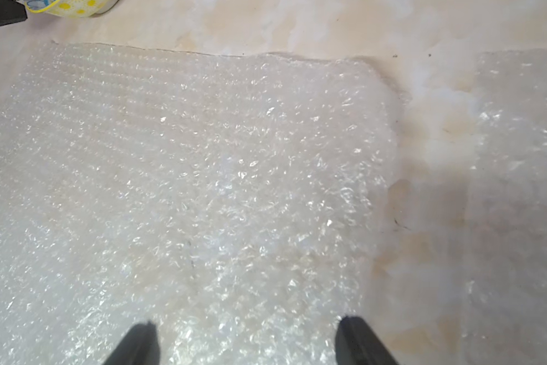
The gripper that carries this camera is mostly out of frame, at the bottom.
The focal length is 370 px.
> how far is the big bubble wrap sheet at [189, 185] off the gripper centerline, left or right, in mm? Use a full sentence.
The lateral offset of the big bubble wrap sheet at [189, 185] from the gripper fingertips is 41 mm left.
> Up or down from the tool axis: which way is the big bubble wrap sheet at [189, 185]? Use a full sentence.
In the gripper's own frame, pointing straight at the big bubble wrap sheet at [189, 185] requires the gripper to move down.
